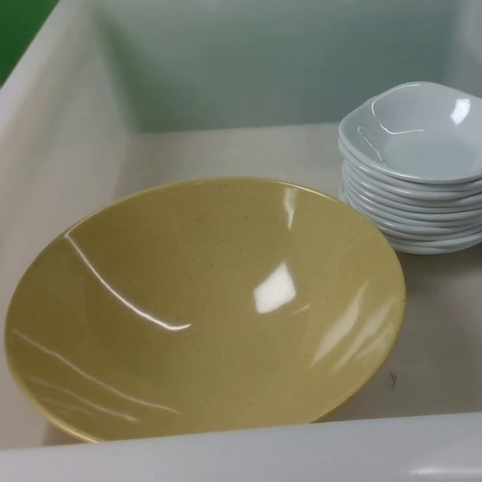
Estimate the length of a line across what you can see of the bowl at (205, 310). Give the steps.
True size: about 21.2 cm
Edges: (6, 323), (404, 288)
Size in pixels = sqrt((404 - 6)^2 + (323 - 288)^2) = 400 px
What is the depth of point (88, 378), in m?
0.338
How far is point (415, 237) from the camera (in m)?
0.447
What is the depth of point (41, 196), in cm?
40.2
